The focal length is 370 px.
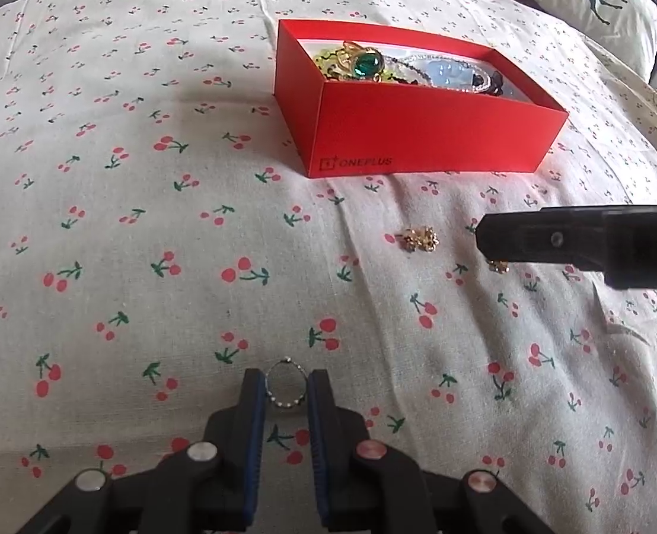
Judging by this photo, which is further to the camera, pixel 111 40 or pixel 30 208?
pixel 111 40

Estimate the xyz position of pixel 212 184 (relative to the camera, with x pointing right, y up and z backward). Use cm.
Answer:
(-5.4, 4.0, -16.5)

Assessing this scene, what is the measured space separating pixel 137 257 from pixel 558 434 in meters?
0.20

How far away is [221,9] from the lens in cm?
30.3

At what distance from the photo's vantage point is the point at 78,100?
0.20 metres

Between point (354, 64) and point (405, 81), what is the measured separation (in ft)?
0.10

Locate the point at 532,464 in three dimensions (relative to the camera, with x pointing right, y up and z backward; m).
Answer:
(0.085, -0.076, -0.114)

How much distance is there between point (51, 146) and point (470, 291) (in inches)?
9.70

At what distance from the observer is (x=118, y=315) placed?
123 mm

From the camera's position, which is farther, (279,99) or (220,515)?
(279,99)

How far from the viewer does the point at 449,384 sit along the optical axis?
133 millimetres

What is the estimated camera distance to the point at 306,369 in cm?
12.7

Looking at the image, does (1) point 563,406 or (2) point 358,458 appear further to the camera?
(1) point 563,406

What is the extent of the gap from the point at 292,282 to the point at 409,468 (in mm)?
92

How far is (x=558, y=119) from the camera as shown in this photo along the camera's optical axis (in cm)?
19.4

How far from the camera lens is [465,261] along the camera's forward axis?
17.4 cm

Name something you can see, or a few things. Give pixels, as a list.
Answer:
- beaded ring [286, 389]

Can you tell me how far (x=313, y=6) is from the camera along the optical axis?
327 millimetres
